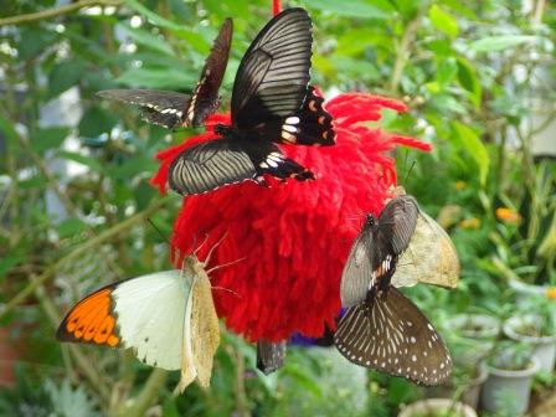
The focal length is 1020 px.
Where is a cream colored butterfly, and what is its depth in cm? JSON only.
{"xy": [154, 320], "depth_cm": 55.4}
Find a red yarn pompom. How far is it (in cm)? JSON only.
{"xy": [292, 225], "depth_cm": 52.0}
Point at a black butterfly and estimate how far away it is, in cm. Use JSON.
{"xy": [261, 113], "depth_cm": 49.4}
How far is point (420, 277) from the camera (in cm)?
57.4
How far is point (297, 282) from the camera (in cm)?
53.0
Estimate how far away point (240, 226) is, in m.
0.535
